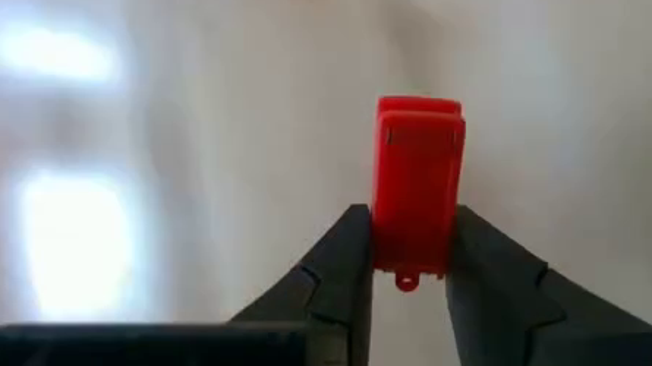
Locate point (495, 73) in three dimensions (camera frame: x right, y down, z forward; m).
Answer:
(0.047, -0.030, 0.126)

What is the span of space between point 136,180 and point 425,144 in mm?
128

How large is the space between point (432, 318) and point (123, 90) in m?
0.14

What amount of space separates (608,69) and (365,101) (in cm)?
6.7

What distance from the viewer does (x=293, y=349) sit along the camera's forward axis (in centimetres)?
4.1

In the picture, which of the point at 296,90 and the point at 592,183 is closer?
the point at 592,183

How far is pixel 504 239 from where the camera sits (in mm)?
84

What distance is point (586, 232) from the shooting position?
0.11m

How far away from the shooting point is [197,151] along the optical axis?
0.555 feet

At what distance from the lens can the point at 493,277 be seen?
0.239 feet

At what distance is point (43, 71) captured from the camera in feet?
0.69

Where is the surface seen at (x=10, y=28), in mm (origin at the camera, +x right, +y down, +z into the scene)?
(-145, -72, 225)

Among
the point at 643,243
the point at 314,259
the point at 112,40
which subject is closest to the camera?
the point at 314,259

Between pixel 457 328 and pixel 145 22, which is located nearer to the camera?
pixel 457 328

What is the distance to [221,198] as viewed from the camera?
16.2 centimetres

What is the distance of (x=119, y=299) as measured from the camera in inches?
6.99

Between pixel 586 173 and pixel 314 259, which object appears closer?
pixel 314 259

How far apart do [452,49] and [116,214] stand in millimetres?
134

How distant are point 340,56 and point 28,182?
0.15 m

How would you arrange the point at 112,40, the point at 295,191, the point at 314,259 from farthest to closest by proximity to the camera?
the point at 112,40
the point at 295,191
the point at 314,259

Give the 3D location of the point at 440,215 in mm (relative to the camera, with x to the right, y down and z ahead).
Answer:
(22, 6, 90)

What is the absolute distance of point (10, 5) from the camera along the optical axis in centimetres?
22.7

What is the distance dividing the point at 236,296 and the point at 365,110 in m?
0.07
